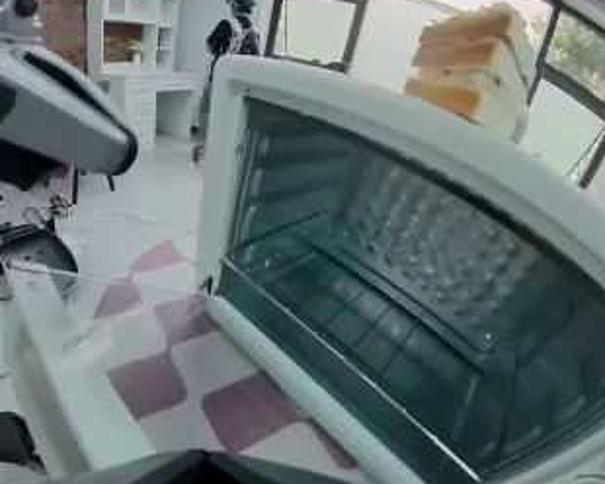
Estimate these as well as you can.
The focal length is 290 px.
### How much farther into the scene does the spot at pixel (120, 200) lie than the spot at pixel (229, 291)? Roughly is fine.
Approximately 57 inches.

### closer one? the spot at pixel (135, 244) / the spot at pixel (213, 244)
The closer one is the spot at pixel (213, 244).

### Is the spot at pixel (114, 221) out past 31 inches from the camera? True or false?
true

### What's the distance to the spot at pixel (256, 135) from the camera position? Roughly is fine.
I'd say 10 inches.

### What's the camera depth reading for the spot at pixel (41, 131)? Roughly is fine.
4 inches.

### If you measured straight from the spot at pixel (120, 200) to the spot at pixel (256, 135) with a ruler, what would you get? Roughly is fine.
Looks like 76 inches.

